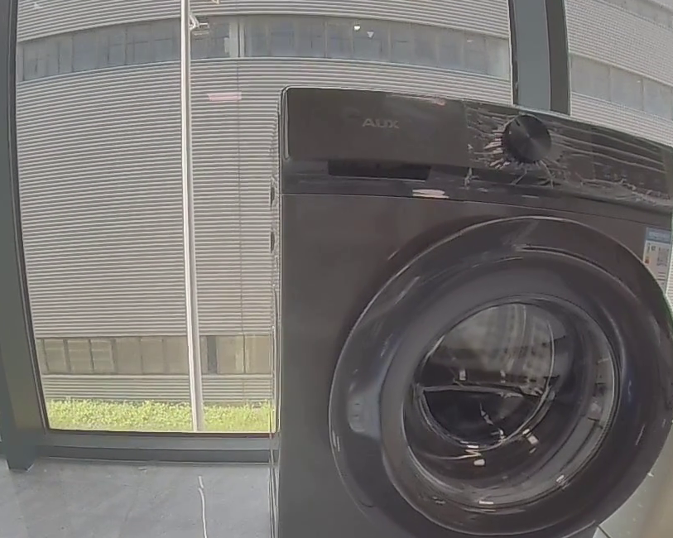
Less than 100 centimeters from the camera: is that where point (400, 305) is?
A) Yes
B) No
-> A
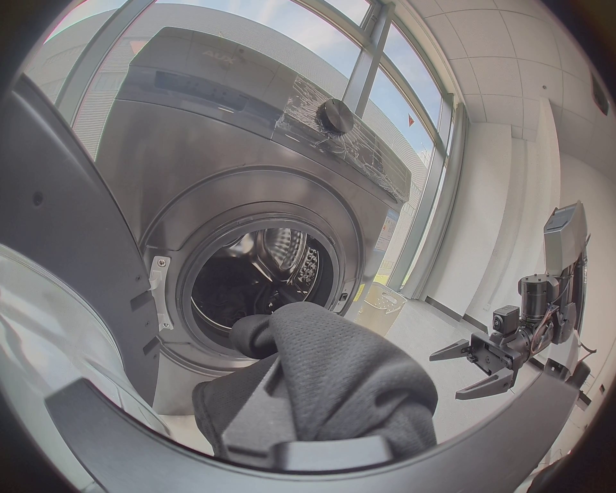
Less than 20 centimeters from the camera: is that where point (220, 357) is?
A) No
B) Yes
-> A
